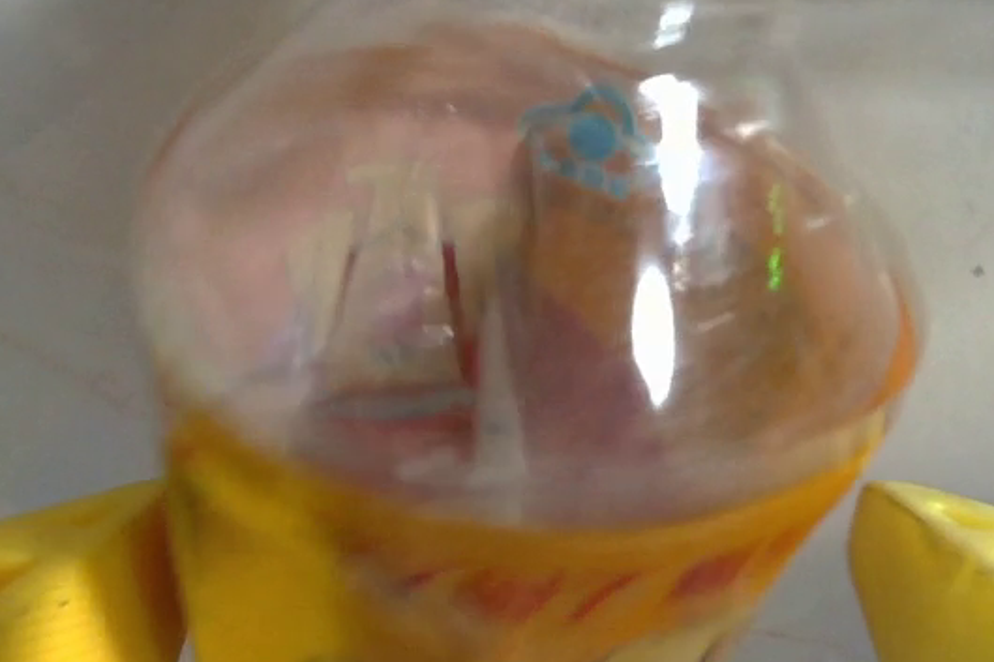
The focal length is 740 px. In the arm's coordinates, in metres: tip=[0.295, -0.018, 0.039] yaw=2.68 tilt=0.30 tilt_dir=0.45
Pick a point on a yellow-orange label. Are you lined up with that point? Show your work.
Yellow-orange label: pixel (469, 602)
Spot straight below the gripper: (562, 369)
Gap right in the image: about -0.002 m
Gap up in the image: about 0.016 m (as if seen from straight overhead; perspective puts the point's pixel below the landing spot)
Image right, in the arm's axes = (cos(yaw), sin(yaw)) = (cos(2.68), sin(2.68)) = (-0.895, 0.445)
Image up, in the arm's axes = (-sin(yaw), cos(yaw)) = (-0.445, -0.895)
Move = gap right * image right + gap up * image up = -0.002 * (-0.895, 0.445) + 0.016 * (-0.445, -0.895) = (-0.005, -0.015) m
Goal = tip + move = (0.295, -0.018) + (-0.005, -0.015) = (0.290, -0.033) m
Distance to move = sqrt((-0.005)^2 + (-0.015)^2) = 0.016 m
Lined up (within 0.02 m)? 0.016 < 0.02, so yes
